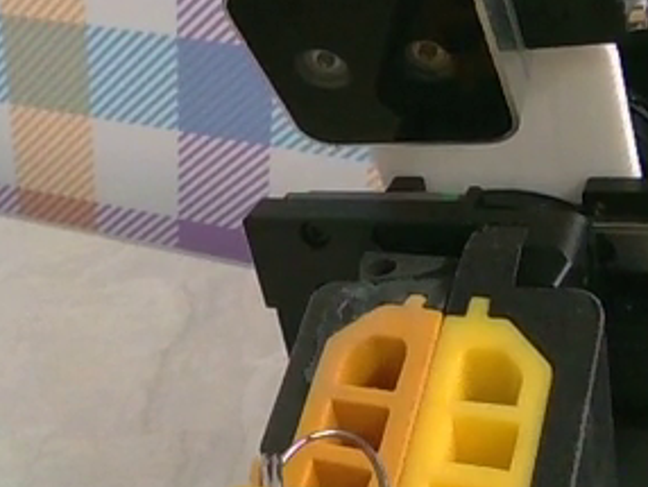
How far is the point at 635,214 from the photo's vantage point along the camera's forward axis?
0.543 ft

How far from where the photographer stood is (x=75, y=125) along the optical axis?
2.703 ft

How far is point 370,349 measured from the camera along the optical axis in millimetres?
152

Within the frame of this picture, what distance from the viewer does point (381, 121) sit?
15.8 centimetres

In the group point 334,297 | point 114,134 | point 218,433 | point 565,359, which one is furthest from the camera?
point 114,134

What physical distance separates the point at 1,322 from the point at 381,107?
563 mm

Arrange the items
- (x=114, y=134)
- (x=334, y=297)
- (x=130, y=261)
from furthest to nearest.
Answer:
(x=114, y=134)
(x=130, y=261)
(x=334, y=297)

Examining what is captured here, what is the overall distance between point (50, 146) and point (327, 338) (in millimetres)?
744

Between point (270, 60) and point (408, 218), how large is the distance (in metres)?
0.04

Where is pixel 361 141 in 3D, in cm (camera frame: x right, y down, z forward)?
(0.7, -1.9, 16.6)

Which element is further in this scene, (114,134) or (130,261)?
(114,134)

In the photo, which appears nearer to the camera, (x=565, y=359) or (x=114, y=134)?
(x=565, y=359)

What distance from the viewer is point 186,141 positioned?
31.53 inches

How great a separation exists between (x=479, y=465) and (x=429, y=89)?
0.06 m

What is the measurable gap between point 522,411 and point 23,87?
0.77 meters

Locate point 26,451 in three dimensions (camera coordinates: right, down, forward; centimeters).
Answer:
(-18.3, 12.8, 53.9)

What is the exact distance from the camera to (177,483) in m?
0.53

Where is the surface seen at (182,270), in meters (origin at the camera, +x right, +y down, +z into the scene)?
(-0.118, 0.022, 0.734)

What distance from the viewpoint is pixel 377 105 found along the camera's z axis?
0.15 metres

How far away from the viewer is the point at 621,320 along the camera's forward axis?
6.68 inches

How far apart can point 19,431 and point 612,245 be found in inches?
18.64

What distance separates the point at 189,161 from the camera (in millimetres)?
810
